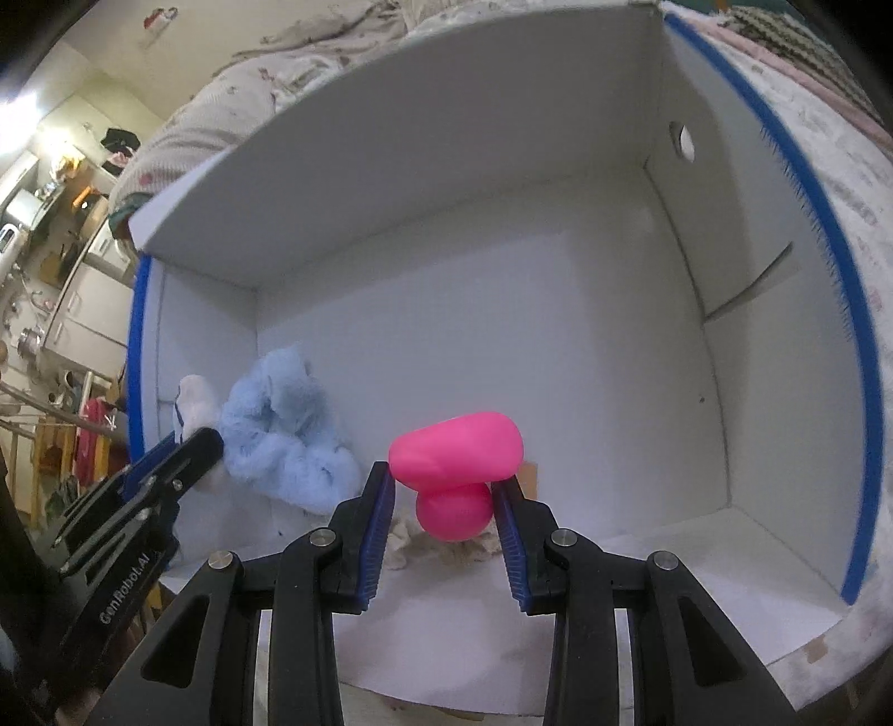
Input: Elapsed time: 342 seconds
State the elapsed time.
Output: The elapsed time is 342 seconds.
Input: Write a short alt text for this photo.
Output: Gripper holding a bright pink object over a white box
Input: Ignore everything else; how wide is the object at <455, 447>?
Output: 3.6 centimeters.
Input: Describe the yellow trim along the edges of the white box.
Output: The trim along the box's edges is blue, not yellow.
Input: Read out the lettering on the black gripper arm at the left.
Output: The lettering on the arm reads "GenRobot.AI".
